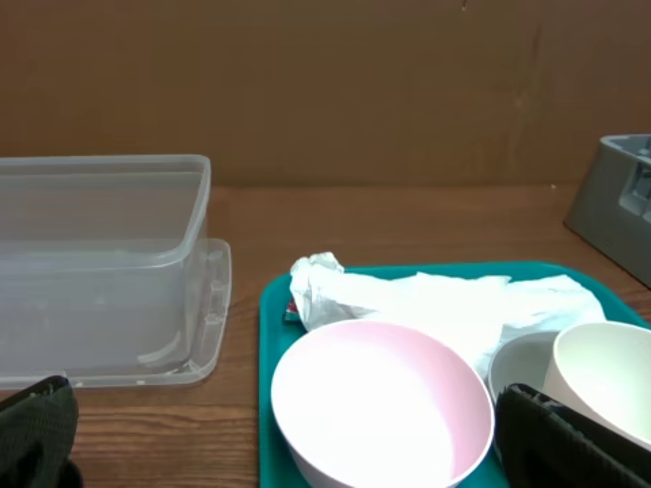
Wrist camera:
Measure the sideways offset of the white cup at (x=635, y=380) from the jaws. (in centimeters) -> 17.6 to the right
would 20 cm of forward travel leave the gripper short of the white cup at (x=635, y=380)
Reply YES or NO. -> NO
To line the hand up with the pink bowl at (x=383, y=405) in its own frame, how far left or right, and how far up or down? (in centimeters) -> 6.1 to the right, then 14.5 down
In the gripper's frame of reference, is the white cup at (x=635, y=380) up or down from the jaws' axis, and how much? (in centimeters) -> 8.6 down
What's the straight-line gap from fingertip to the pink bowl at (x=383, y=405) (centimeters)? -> 20.9
